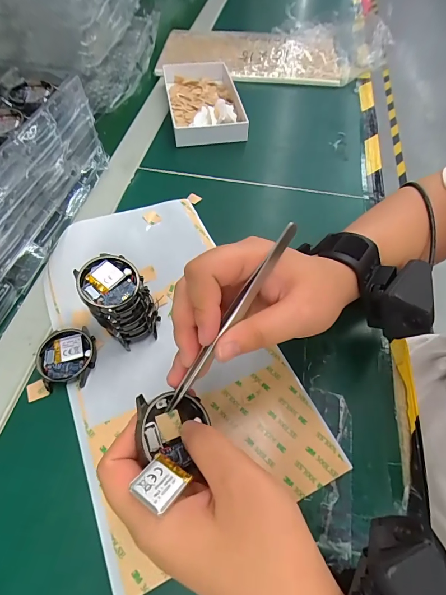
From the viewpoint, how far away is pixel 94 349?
279 millimetres

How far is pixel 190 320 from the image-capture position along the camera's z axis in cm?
19.2

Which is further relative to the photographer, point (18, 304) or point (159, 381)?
point (18, 304)

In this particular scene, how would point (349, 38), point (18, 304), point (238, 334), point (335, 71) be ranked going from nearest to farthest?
point (238, 334), point (18, 304), point (335, 71), point (349, 38)

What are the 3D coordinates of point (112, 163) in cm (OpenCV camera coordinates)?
(-14.0, -17.0, 41.7)

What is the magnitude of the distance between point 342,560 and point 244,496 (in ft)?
0.381

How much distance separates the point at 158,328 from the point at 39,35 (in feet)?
1.246

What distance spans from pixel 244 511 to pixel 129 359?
0.540 feet

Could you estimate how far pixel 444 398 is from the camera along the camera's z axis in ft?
1.144

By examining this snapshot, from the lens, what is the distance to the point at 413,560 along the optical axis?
142 millimetres

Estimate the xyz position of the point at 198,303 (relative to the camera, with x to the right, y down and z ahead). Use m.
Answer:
(-0.013, 0.003, 0.176)

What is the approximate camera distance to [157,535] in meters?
0.151

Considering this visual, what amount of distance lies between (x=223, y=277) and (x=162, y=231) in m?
0.193

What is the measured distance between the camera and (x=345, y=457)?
9.57 inches

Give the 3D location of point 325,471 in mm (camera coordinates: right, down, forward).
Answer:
(71, 122, 238)

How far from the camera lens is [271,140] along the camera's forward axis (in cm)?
66.5

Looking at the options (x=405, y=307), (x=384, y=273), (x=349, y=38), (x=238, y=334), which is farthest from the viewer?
(x=349, y=38)

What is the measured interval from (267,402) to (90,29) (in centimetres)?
44.7

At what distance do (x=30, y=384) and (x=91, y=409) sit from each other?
0.057 metres

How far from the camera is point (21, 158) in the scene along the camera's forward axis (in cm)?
28.9

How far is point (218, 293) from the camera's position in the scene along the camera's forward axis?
17.8 cm

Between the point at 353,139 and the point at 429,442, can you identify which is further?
the point at 353,139

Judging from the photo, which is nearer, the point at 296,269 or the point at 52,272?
the point at 296,269
